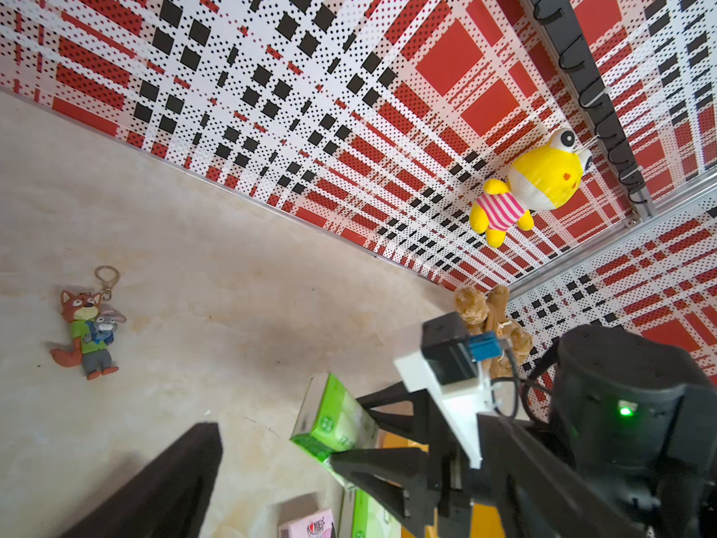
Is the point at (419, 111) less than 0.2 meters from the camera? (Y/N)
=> N
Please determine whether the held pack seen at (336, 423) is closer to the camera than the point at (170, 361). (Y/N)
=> Y
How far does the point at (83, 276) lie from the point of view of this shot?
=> around 29.6 centimeters
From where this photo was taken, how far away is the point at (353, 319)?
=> around 53.8 centimeters
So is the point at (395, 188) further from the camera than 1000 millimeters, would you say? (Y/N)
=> N
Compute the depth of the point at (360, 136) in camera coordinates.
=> around 50.3 centimeters
